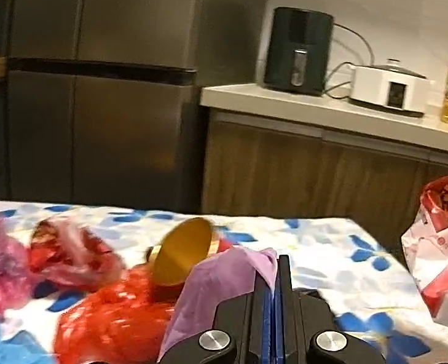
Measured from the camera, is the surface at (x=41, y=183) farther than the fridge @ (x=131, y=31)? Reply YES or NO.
YES

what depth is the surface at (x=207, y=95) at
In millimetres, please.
1005 mm

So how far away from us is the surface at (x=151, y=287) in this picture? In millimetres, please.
287 mm

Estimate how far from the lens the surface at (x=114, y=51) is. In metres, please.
0.936 m

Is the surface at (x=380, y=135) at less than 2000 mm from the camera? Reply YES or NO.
YES

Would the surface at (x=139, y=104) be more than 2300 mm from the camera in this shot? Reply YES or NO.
NO

